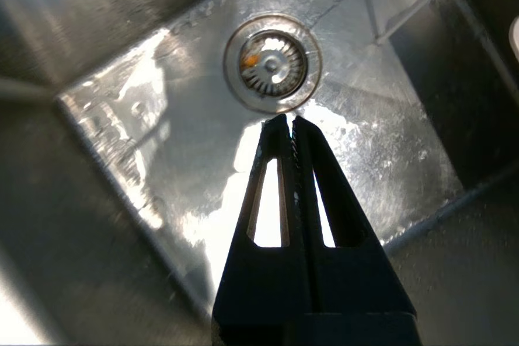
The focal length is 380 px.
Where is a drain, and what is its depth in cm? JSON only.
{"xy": [271, 57], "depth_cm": 45.0}
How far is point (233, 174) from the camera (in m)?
0.459
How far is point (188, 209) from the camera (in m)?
0.459
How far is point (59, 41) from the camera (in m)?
0.339
